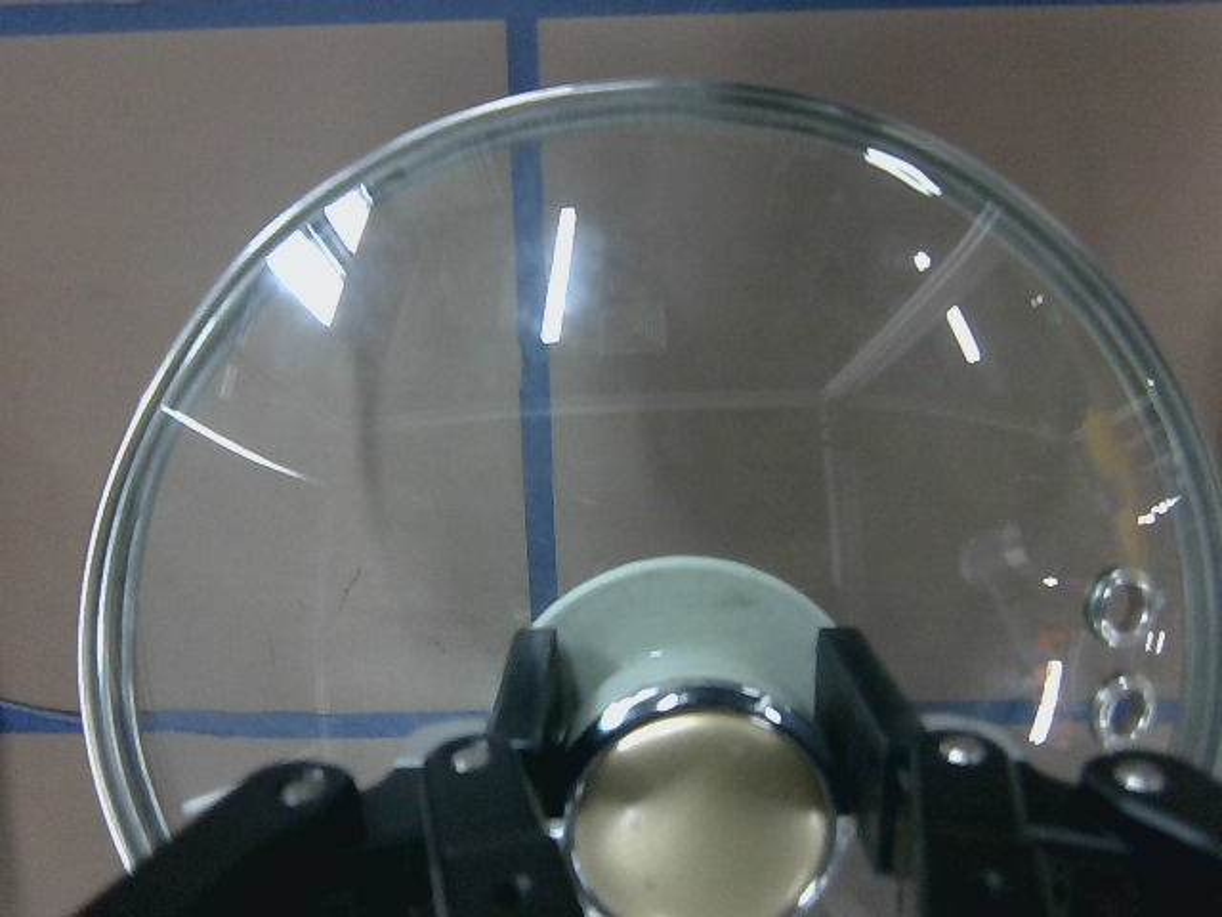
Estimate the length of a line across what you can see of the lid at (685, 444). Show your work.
True size ≈ 21.6 cm
Endpoints: (104, 497), (1182, 400)
Size in pixels = sqrt((1182 - 104)^2 + (497 - 400)^2) = 1082 px
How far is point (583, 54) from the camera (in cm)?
28.3
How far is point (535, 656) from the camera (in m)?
0.139
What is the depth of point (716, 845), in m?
0.126
